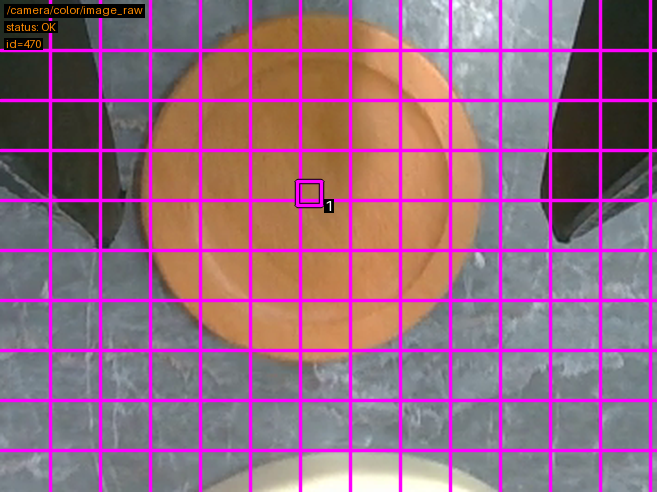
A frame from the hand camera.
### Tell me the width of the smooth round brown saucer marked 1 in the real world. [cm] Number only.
8.9

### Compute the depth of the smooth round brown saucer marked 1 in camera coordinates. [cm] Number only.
20.8

